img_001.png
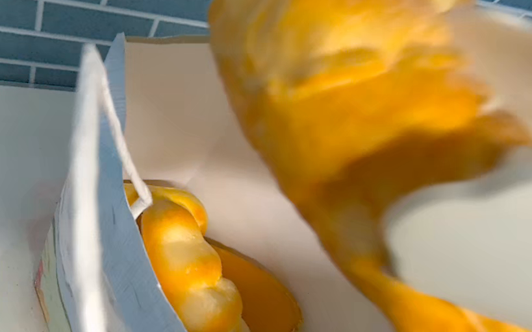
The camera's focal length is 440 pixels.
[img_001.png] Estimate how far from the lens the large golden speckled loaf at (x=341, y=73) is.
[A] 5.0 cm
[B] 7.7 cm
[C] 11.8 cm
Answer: [B]
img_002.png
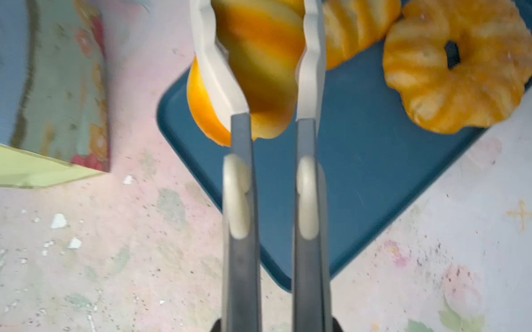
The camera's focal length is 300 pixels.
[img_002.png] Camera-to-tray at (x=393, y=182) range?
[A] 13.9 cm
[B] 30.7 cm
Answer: [B]
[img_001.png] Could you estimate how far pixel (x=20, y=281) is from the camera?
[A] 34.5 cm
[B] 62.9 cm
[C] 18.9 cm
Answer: [A]
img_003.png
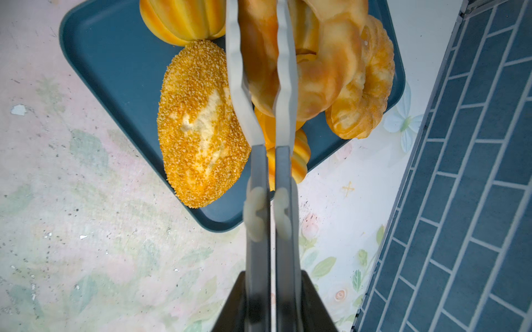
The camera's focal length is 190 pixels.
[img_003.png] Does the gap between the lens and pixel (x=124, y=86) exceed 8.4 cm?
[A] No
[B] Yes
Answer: [B]
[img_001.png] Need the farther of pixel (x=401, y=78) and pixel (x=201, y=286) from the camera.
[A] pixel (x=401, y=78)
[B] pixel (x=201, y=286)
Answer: [B]
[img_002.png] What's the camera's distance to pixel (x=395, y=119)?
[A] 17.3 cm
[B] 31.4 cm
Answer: [B]
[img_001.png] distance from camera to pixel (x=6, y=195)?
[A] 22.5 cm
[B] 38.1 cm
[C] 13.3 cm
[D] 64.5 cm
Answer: [B]
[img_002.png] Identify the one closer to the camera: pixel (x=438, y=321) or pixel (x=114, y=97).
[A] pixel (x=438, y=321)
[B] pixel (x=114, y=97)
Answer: [A]
